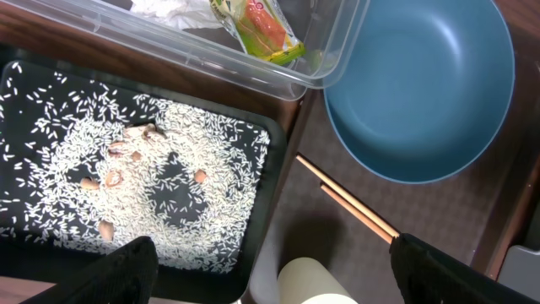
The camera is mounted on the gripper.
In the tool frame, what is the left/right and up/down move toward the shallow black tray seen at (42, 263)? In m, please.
Move 0.215 m to the left and 0.134 m down.
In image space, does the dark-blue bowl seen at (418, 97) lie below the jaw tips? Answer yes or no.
No.
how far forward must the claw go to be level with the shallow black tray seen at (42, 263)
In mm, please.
Roughly 112 mm ahead of the tips.
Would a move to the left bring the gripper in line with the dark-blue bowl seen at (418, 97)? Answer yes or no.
No.
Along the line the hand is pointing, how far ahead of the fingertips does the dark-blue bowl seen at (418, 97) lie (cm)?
About 23.7 cm.
